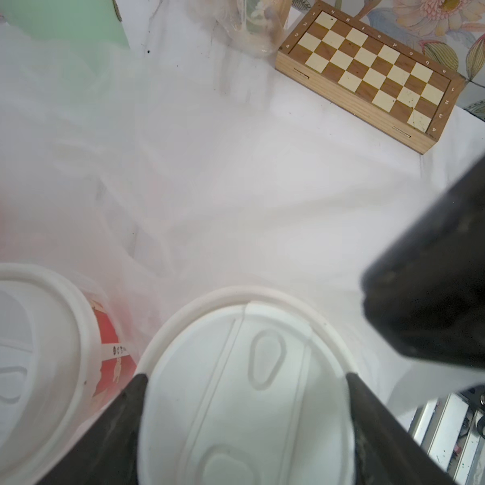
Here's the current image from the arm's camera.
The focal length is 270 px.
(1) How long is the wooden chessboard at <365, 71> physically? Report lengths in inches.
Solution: 9.4 inches.
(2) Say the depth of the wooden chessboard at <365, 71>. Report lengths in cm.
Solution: 37.4 centimetres.
